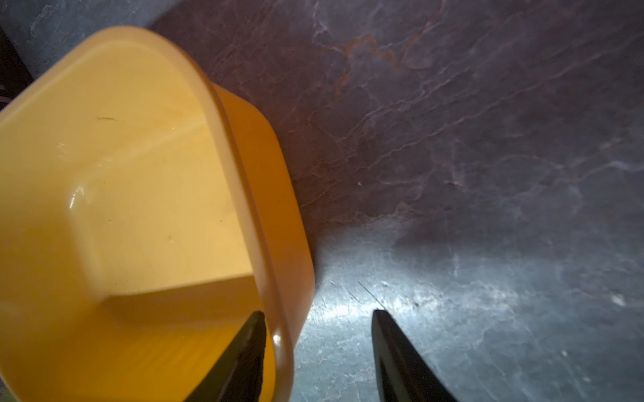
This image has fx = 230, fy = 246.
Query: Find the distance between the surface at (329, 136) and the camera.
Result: 5.1 in
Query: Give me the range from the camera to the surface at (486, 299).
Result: 4.6 in
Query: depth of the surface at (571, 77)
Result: 3.7 in
